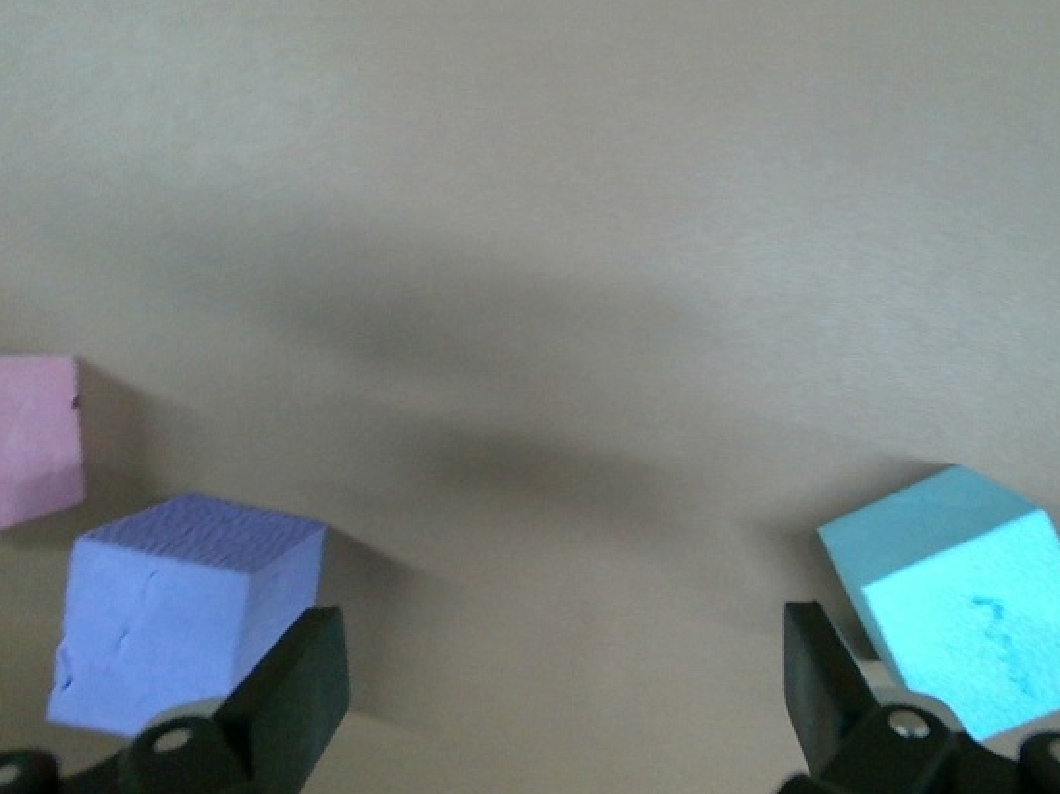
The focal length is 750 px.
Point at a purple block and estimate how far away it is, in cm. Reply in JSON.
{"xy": [39, 461], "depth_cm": 27.7}
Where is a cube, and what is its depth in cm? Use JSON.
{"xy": [954, 571], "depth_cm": 22.1}
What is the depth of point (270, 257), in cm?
28.7
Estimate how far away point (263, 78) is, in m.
0.282
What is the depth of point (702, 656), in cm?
28.8
